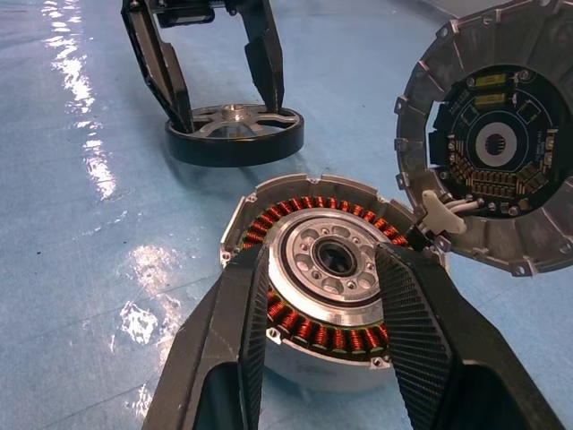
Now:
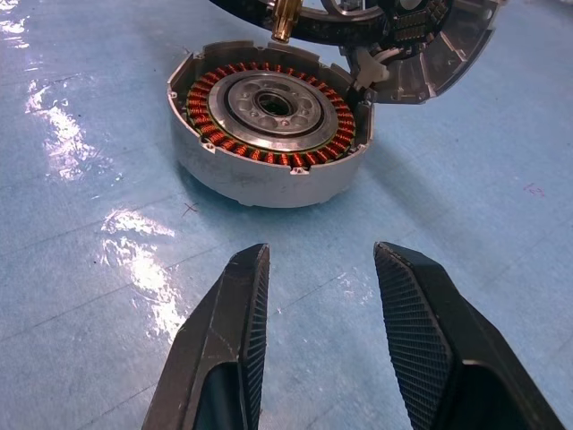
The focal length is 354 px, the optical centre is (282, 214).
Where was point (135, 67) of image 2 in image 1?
[184, 183]
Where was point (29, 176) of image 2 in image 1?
[65, 322]
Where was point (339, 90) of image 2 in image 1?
[400, 228]
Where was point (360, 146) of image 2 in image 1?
hidden
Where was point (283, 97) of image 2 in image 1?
[344, 245]
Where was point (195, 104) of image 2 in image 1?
hidden
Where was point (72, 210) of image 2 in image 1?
[105, 372]
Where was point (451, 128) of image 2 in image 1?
hidden
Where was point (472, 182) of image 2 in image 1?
[557, 336]
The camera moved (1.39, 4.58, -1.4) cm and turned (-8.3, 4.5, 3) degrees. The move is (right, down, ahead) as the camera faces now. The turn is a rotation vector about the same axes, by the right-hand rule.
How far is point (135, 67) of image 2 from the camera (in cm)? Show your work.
Match in image 1: (184, 183)
Lens distortion: small
With the camera's turn undone = (184, 183) rotated by (8.3, -4.5, -3) degrees = (148, 135)
Parallax in y = 135 - 67 = 68 px
Pixels from centre = 135 - 214 = -79 px
Depth = (focal length * move down - pixels from centre * move ahead) / parallax = (354 * 4.58 - (-79) * (-1.4)) / 68 = (1621.32 - 110.6) / 68 = 1510.72 / 68 = 22.2 cm
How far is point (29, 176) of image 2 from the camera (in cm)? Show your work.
Match in image 1: (65, 322)
Lens distortion: small
With the camera's turn undone = (65, 322) rotated by (8.3, -4.5, -3) degrees = (38, 284)
Parallax in y = 284 - 176 = 108 px
Pixels from centre = 284 - 214 = 70 px
Depth = (focal length * move down - pixels from centre * move ahead) / parallax = (354 * 4.58 - 70 * (-1.4)) / 108 = (1621.32 - (-98)) / 108 = 1719.32 / 108 = 15.9 cm
